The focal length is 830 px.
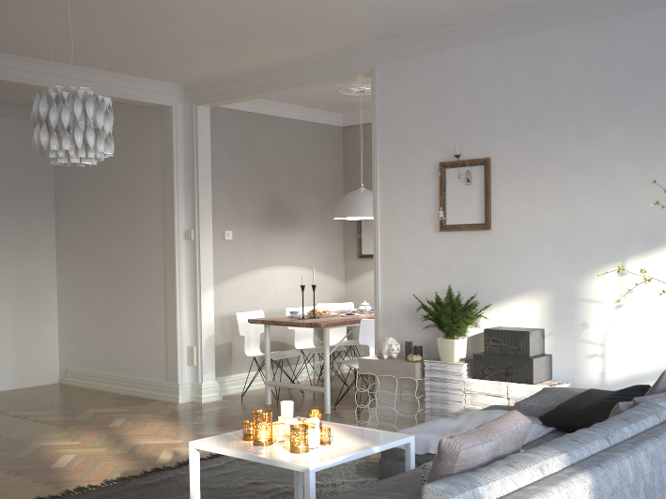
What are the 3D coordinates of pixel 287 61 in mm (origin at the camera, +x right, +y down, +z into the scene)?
(-345, -1444, 6469)

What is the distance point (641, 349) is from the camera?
4.75 meters

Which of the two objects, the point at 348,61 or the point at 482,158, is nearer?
the point at 482,158

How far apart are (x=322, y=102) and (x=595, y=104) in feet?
12.3

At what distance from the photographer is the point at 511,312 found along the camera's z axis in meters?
5.31

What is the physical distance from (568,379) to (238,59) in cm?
339

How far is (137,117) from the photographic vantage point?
7.72 m

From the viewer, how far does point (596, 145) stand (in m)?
4.93

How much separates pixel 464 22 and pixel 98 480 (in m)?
3.63

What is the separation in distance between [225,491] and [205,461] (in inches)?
28.0

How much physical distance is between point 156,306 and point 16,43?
264cm

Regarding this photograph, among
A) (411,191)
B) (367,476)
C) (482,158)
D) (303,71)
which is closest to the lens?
(367,476)

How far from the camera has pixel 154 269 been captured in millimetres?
7578

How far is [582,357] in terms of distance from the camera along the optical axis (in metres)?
4.99

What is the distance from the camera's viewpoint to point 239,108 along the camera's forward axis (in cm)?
792

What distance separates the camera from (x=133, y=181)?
777 cm

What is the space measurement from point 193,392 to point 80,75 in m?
2.84

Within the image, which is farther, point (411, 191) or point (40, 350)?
point (40, 350)

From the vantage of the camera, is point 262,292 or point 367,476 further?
point 262,292

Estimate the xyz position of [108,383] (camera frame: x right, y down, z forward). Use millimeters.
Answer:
(-2159, 1289, 8030)

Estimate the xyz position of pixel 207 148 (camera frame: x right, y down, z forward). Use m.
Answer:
(-1.11, -0.89, 7.44)

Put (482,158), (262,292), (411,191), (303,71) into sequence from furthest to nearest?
(262,292) → (303,71) → (411,191) → (482,158)

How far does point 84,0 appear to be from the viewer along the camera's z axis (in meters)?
4.90
